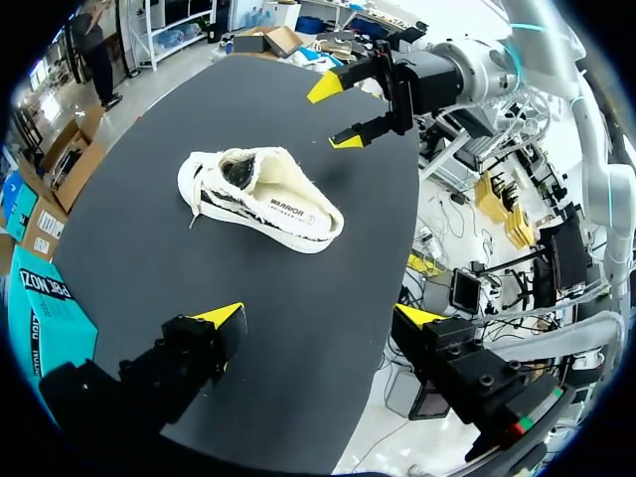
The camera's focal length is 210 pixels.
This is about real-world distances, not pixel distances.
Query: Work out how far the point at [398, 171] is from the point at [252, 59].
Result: 59.9cm
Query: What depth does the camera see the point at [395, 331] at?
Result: 9.9cm
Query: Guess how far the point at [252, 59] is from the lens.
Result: 49.3cm
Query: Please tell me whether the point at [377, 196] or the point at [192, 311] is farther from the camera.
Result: the point at [377, 196]
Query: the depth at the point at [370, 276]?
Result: 32.1cm
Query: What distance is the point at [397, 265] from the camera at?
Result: 34.1cm
